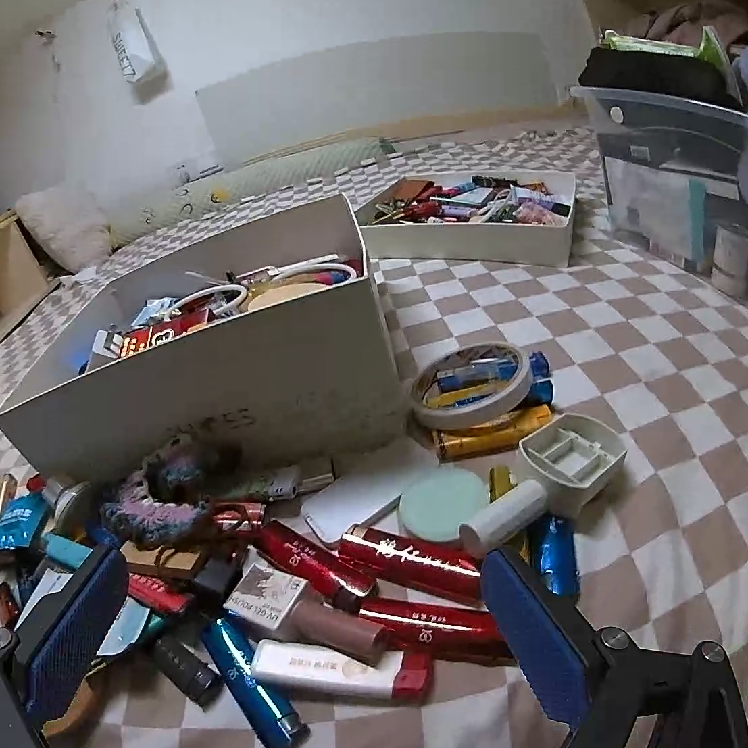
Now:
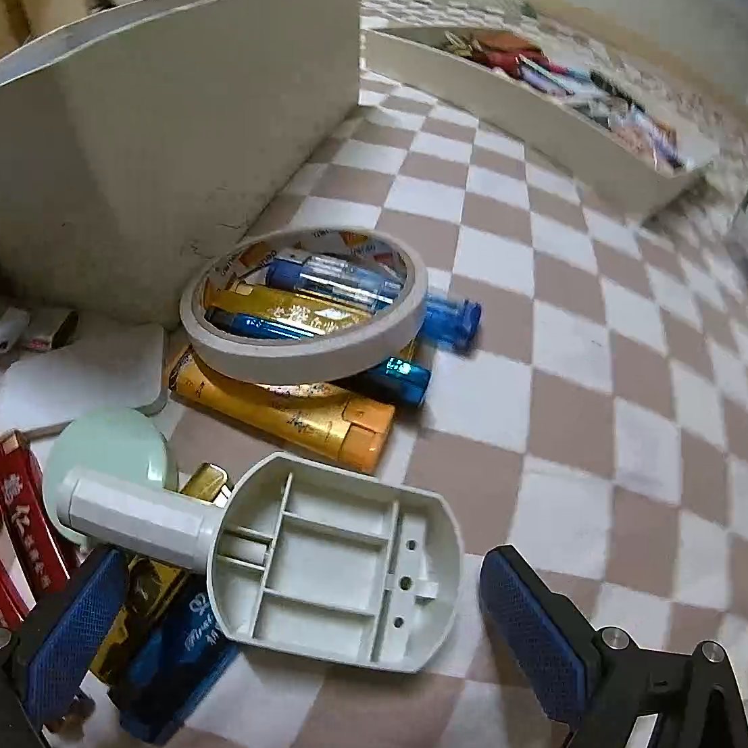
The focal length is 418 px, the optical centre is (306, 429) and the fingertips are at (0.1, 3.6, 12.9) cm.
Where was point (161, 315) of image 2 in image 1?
[403, 427]
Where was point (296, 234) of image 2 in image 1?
[432, 366]
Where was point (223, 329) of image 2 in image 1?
[457, 406]
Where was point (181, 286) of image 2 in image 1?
[404, 408]
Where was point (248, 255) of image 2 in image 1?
[420, 384]
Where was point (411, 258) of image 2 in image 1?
[504, 344]
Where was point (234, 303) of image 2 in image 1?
[443, 400]
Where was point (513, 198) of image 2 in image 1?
[504, 296]
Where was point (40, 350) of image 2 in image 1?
[324, 485]
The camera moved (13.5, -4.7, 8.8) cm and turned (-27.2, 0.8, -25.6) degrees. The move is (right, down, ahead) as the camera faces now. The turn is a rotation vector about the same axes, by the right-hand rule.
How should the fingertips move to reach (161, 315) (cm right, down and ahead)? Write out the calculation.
In image 1: (403, 427)
Lens distortion: small
Corrected for the turn = (403, 427) rotated by (27.2, -0.8, 25.6) degrees = (443, 268)
Disparity in x = 443 - 161 = 282 px
Pixels from centre = 443 - 306 = 137 px
Depth = (focal length · move right - pixels from centre · move ahead) / disparity = (418 · 13.5 - 137 · 8.8) / 282 = (5643 - 1205.6) / 282 = 4437.4 / 282 = 15.7 cm
Right of the camera ≈ -5.9 cm
Down from the camera ≈ -4.6 cm
Offset = (right, down, depth) - fingertips = (-5.9, -4.6, 15.7) - (0.1, 3.6, 12.9) = (-6.0, -8.2, 2.8) cm
Between the fingers? no
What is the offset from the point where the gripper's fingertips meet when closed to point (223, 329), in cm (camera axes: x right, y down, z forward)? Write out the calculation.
In image 1: (457, 406)
Lens distortion: small
Corrected for the turn = (457, 406) rotated by (27.2, -0.8, 25.6) degrees = (508, 273)
Disparity in x = 508 - 223 = 285 px
Pixels from centre = 508 - 306 = 202 px
Depth = (focal length · move right - pixels from centre · move ahead) / disparity = (418 · 13.5 - 202 · 8.8) / 285 = (5643 - 1777.6) / 285 = 3865.4 / 285 = 13.6 cm
Right of the camera = (x - centre x) · depth / focal length = (223 - 306) · 13.6 / 418 = -2.7 cm
Down from the camera = (y - centre y) · depth / focal length = (329 - 429) · 13.6 / 418 = -3.3 cm
Offset = (right, down, depth) - fingertips = (-2.7, -3.3, 13.6) - (0.1, 3.6, 12.9) = (-2.8, -6.9, 0.7) cm
Between the fingers? no
